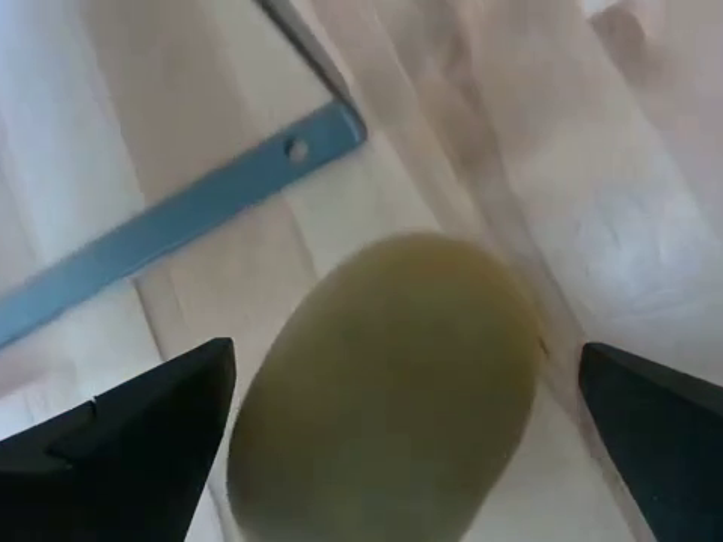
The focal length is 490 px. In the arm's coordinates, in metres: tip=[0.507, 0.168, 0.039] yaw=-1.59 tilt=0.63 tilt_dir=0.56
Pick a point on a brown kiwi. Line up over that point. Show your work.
Brown kiwi: pixel (392, 393)
Spot straight below the gripper: (410, 360)
Error right in the picture ~ -0.003 m
Error up in the picture ~ -0.007 m
Picture right, in the arm's axes = (cos(yaw), sin(yaw)) = (cos(-1.59), sin(-1.59)) = (-0.019, -1.000)
Picture up, in the arm's axes = (-sin(yaw), cos(yaw)) = (1.000, -0.019)
Move = error right * picture right + error up * picture up = -0.003 * (-0.019, -1.000) + (-0.007) * (1.000, -0.019) = (-0.007, 0.003) m
Target = tip + move = (0.507, 0.168) + (-0.007, 0.003) = (0.500, 0.171) m
Distance to move = sqrt((-0.007)**2 + 0.003**2) = 0.008 m
Already lined up (within 0.02 m)? 0.008 < 0.02, so yes
